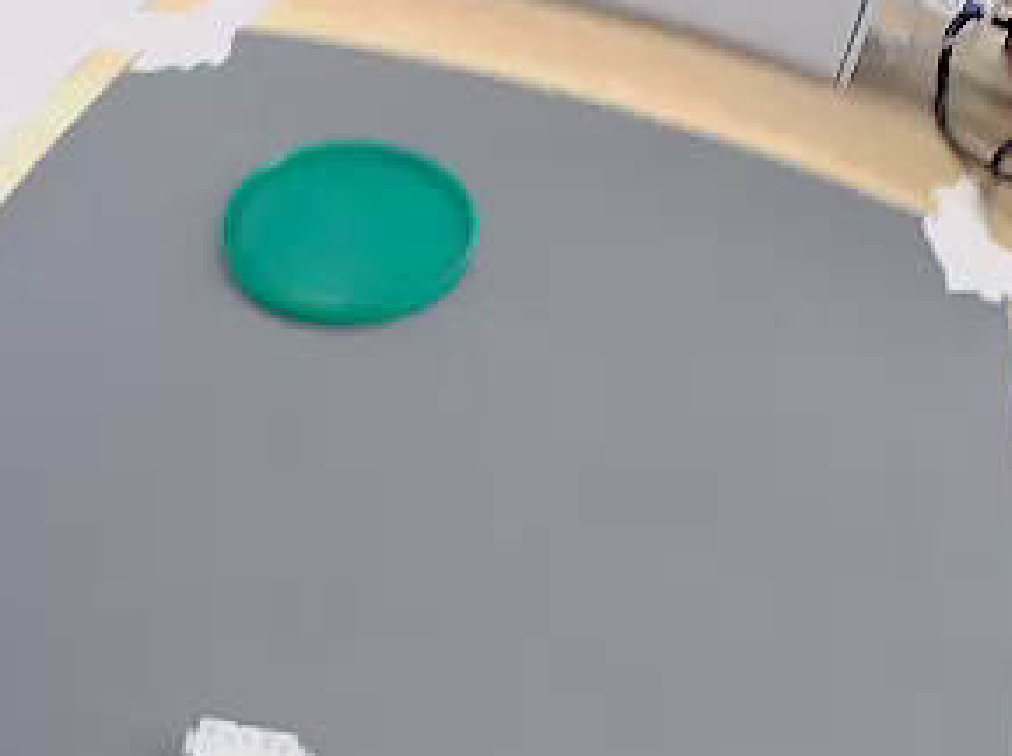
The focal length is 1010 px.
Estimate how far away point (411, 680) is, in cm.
24.2
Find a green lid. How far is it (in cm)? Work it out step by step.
Pixel: (348, 236)
Endpoints: (225, 234), (474, 234)
Size in pixels = 474 - 225 = 249 px
Actual size ~ 8.3 cm
Depth = focal length * actual size / size in pixels = 1010 * 8.3 / 249 = 33.7 cm
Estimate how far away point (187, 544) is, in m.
0.258
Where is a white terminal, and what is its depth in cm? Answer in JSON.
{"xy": [232, 754], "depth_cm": 20.7}
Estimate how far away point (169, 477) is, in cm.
27.0
